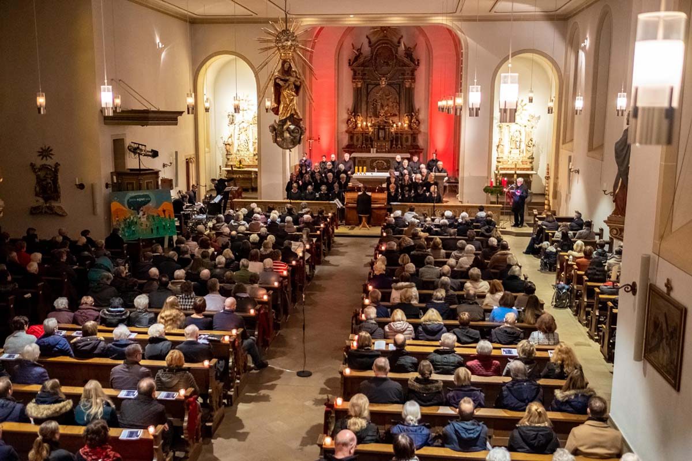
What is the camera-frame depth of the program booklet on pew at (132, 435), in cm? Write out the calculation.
Opposite edges: (120, 434), (142, 434)
Real span across the line of sight ~ 20.7 cm
Span in the image = 142 - 120 = 22 px
Focal length ~ 680 px
Depth = focal length * real span / span in the image = 680 * 20.7 / 22 = 639.8 cm
